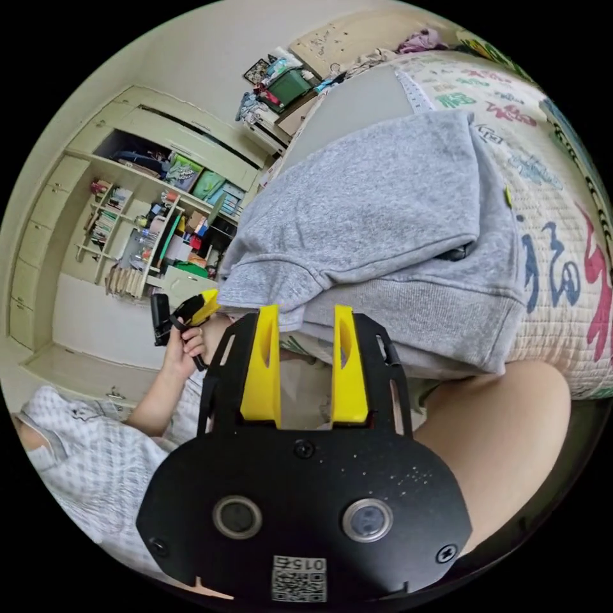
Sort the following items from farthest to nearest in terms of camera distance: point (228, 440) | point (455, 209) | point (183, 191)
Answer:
point (183, 191) → point (455, 209) → point (228, 440)

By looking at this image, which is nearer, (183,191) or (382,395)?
(382,395)

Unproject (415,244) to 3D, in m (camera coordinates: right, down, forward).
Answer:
(0.113, -0.072, 0.166)

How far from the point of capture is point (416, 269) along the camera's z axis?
6.62 inches

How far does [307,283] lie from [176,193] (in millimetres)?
2570

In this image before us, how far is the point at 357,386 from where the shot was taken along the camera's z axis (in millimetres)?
68

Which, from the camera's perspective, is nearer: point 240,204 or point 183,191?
point 183,191

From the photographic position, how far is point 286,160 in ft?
1.793

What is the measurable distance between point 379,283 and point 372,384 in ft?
0.487

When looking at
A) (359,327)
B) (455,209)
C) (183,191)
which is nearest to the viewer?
(359,327)

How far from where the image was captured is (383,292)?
191 millimetres

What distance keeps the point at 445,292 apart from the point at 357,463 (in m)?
0.171

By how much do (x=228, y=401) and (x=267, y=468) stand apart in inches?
1.23

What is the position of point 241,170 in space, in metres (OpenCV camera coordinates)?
(-1.009, -2.083, 2.075)

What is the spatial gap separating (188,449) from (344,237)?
9.83 inches

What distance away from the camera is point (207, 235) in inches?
83.59

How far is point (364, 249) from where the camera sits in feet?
0.675

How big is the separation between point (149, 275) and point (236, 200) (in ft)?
5.211

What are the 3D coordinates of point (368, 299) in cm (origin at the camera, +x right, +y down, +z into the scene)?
(6.9, -1.4, 20.7)

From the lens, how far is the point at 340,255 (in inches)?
8.69

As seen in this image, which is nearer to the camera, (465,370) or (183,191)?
(465,370)

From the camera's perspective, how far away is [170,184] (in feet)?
5.020

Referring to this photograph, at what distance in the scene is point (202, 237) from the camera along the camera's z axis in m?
2.181
